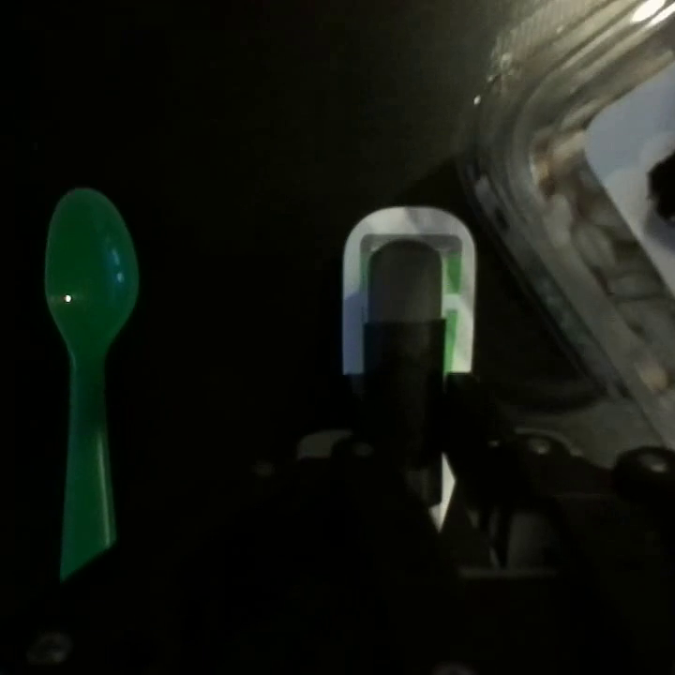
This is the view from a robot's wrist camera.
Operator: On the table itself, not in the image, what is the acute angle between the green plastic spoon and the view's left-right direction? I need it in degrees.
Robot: ~90 deg.
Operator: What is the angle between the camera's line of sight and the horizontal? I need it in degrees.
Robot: ~86 deg.
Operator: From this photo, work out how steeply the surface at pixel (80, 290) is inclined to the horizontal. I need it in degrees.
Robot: ~3 deg.
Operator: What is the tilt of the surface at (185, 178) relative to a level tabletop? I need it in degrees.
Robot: ~0 deg.
